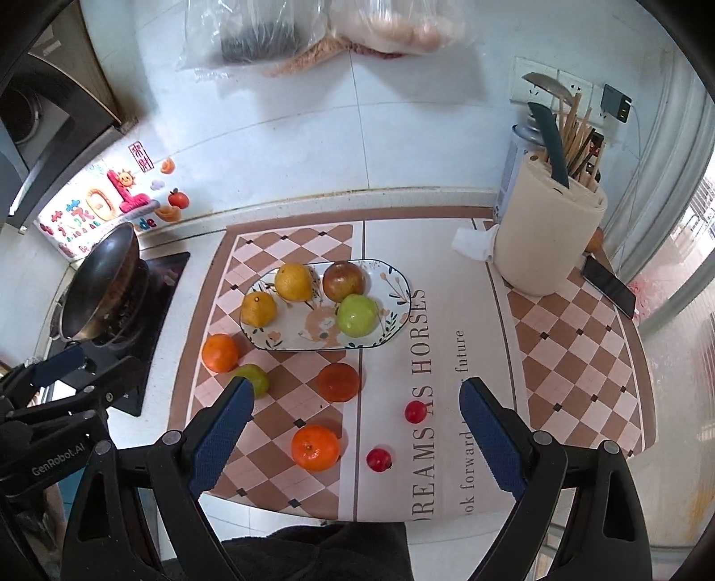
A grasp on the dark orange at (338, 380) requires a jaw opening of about 55 mm.
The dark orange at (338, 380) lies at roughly 330 mm from the camera.
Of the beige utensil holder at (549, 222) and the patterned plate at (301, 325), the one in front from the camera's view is the beige utensil holder.
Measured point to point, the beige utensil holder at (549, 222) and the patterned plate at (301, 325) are 394 mm apart.
